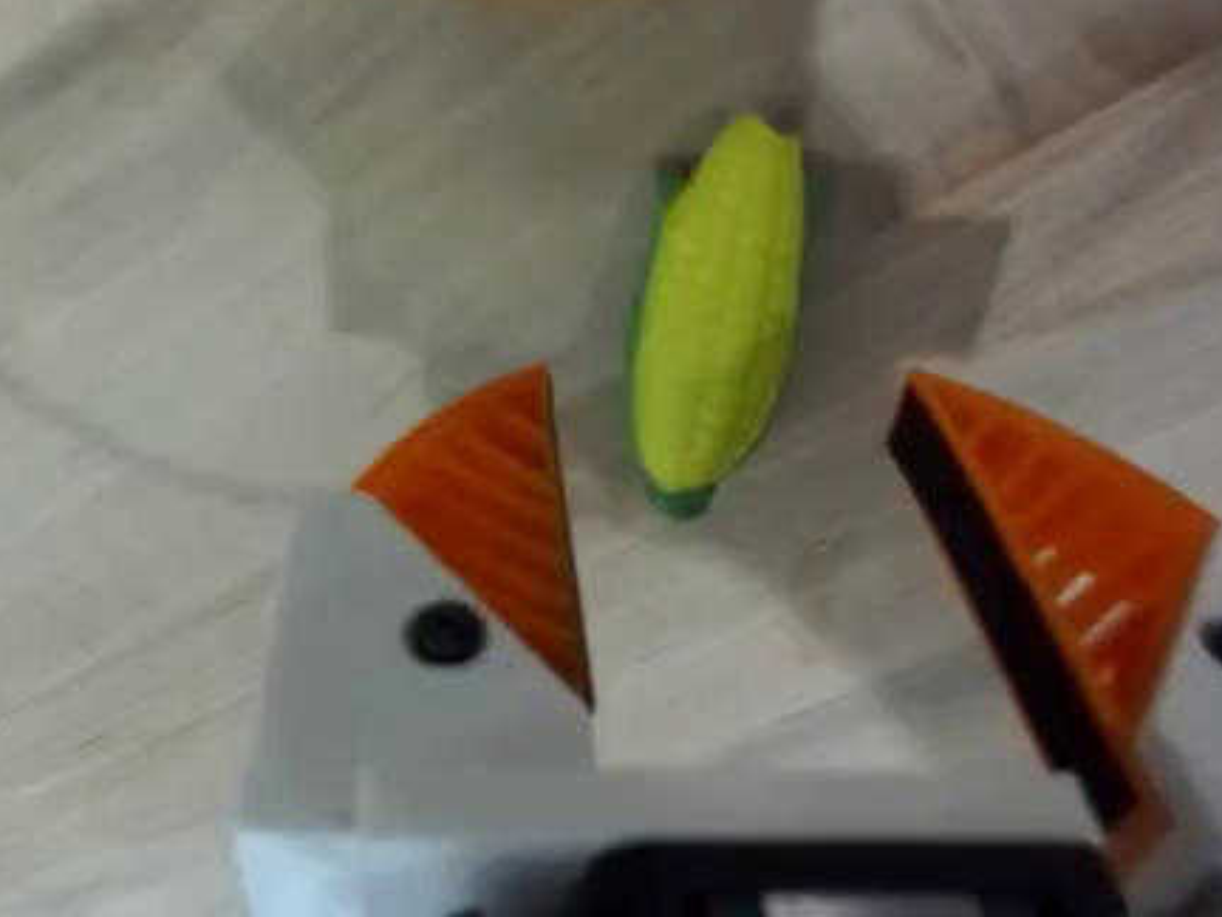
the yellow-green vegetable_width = 32 millimetres
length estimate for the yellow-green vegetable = 89 millimetres
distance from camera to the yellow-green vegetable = 208 millimetres
